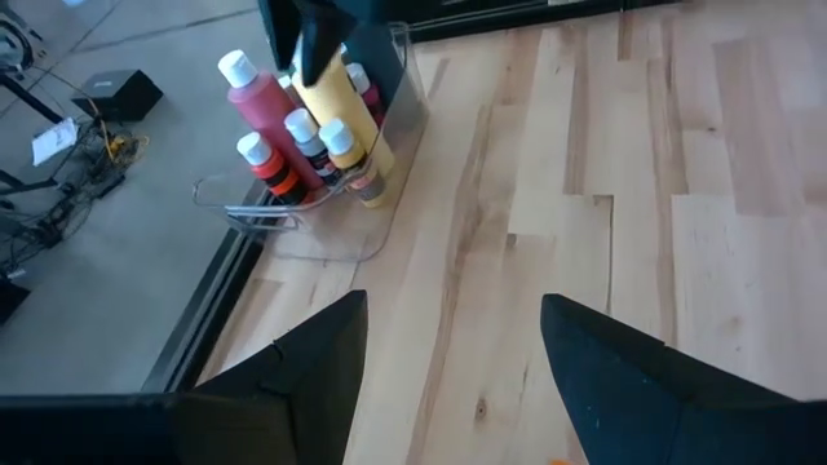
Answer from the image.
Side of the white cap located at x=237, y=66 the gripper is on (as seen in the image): right
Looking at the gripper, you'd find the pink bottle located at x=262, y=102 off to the left in this shot.
